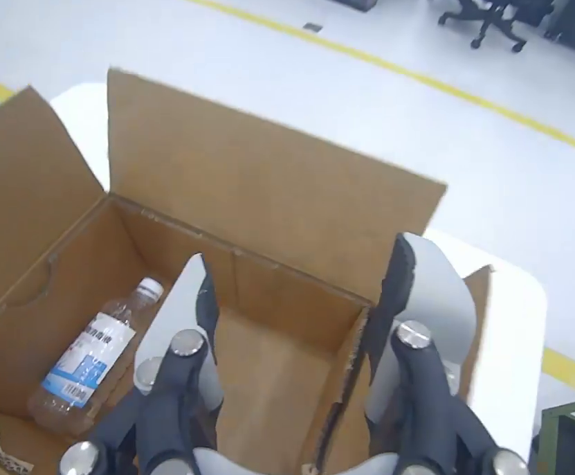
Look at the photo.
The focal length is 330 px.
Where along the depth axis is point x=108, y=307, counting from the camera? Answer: About 0.381 metres.
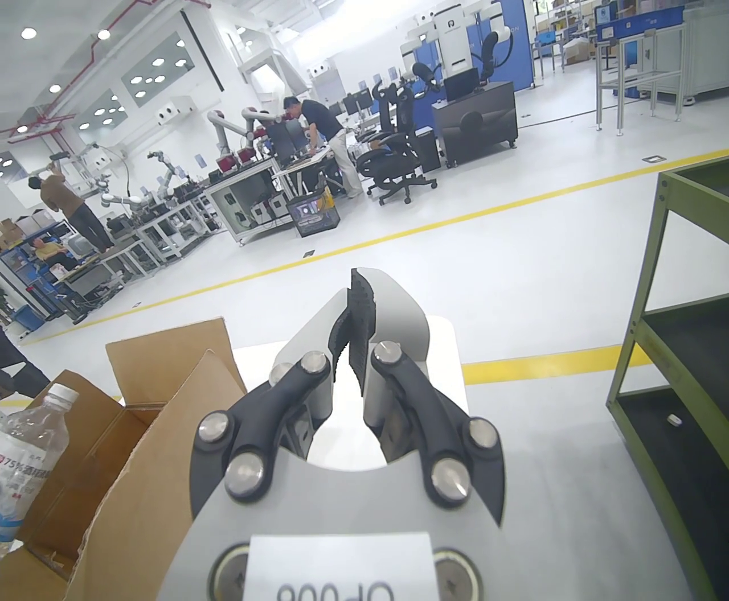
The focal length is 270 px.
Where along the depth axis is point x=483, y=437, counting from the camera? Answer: About 0.070 metres.
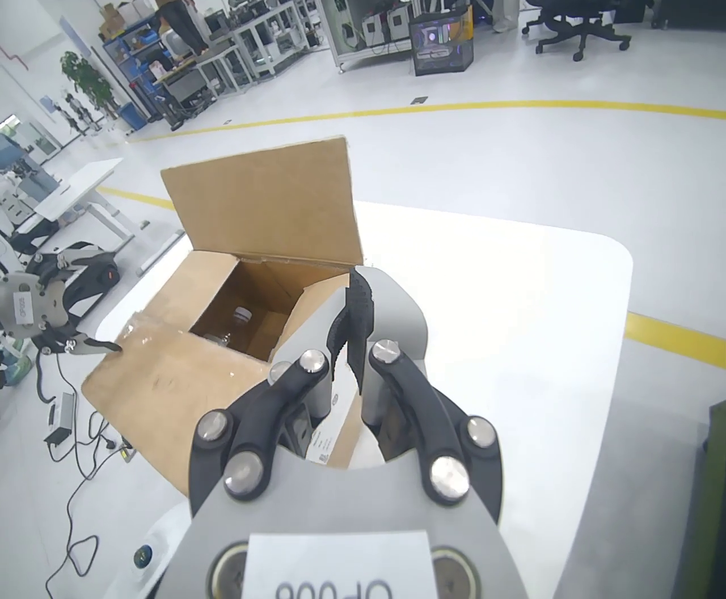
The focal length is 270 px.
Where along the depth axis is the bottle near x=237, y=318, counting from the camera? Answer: About 0.437 metres.
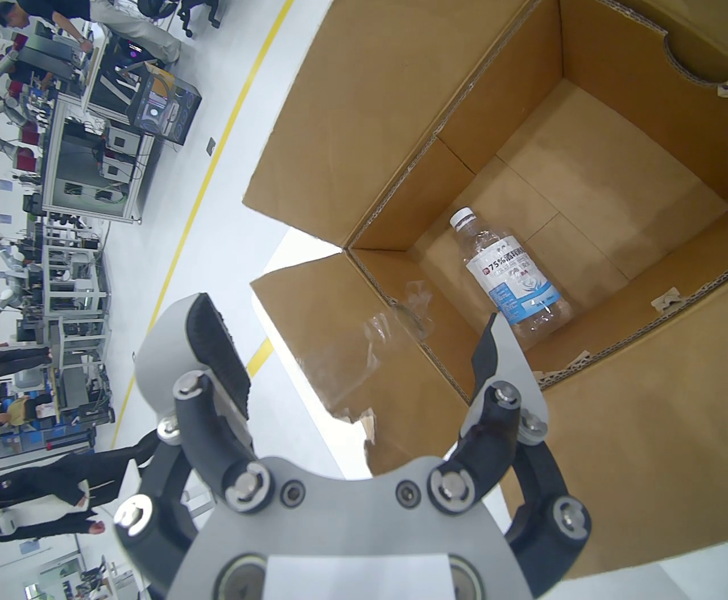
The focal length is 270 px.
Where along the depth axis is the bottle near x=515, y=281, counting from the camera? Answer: About 0.311 metres.
